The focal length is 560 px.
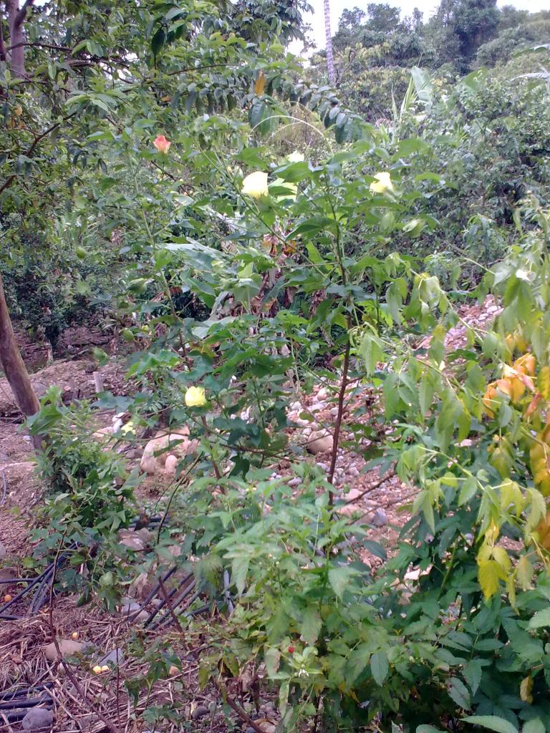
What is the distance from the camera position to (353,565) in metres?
1.17

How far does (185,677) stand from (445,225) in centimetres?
536

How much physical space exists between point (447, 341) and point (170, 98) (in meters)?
2.73

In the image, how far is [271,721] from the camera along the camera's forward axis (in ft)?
4.77

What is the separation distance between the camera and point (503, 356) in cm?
99

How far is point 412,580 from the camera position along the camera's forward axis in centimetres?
114

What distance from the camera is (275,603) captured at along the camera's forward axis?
36.6 inches

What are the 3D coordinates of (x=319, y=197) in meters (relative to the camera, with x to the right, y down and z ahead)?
(0.08, -0.31, 1.04)

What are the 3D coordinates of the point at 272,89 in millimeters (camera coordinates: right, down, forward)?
(-8, -880, 1782)

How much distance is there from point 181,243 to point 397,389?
60cm

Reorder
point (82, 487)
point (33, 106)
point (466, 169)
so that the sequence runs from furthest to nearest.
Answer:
1. point (466, 169)
2. point (33, 106)
3. point (82, 487)

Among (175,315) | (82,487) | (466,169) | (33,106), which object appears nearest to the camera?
(175,315)

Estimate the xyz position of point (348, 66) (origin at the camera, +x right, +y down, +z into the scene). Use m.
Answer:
(1.70, -6.95, 13.00)

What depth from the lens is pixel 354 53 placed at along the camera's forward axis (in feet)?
43.7

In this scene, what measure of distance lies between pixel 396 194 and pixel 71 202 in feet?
6.15

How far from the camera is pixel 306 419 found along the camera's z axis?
4.86ft

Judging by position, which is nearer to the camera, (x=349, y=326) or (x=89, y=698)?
(x=349, y=326)

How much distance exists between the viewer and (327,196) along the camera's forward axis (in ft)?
3.34

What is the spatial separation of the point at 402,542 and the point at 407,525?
0.16 ft

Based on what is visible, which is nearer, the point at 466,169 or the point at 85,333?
the point at 466,169

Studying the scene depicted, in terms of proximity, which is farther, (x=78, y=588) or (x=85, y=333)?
(x=85, y=333)

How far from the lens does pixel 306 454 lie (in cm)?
165

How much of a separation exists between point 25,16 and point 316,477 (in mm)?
3508
